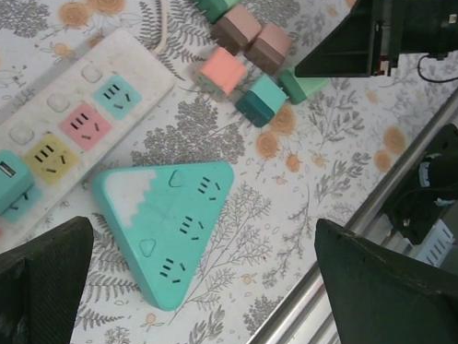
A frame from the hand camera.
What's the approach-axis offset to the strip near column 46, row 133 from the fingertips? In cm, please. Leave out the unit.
14.5

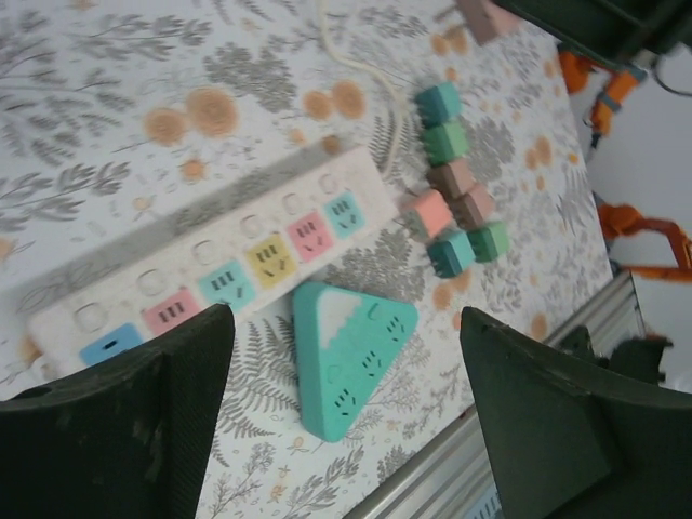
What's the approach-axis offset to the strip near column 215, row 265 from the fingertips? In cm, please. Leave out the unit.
11.4

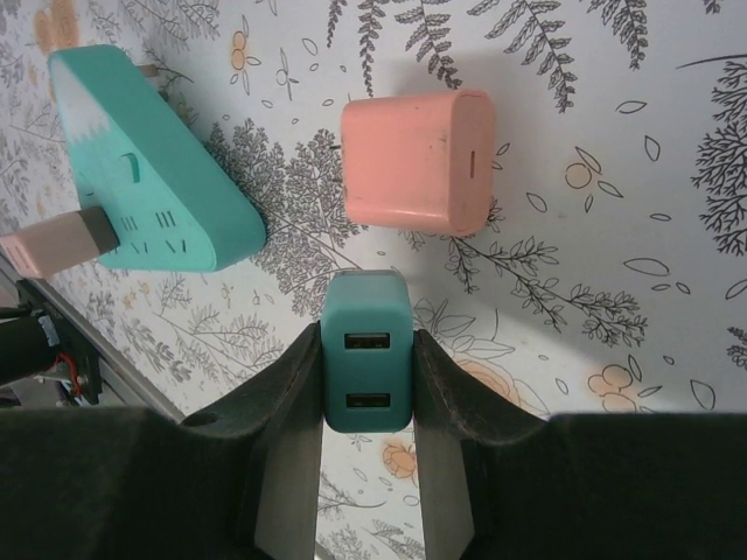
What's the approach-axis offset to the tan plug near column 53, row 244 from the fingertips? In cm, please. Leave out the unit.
8.6

